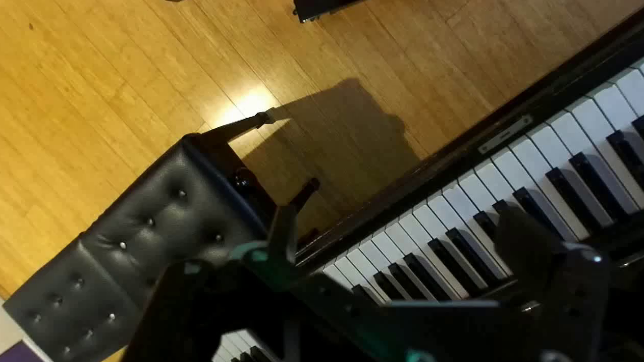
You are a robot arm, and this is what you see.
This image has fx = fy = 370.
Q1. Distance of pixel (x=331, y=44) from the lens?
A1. Approximately 48.8 inches

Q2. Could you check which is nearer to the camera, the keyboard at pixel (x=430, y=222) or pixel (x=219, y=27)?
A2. The keyboard at pixel (x=430, y=222)

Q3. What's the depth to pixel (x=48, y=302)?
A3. Approximately 47.2 inches

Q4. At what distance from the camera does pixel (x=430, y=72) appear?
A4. Approximately 47.0 inches

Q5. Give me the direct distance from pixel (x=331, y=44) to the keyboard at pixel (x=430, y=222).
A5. Approximately 35.9 inches

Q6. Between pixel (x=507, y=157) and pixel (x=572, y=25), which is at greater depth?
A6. Pixel (x=572, y=25)

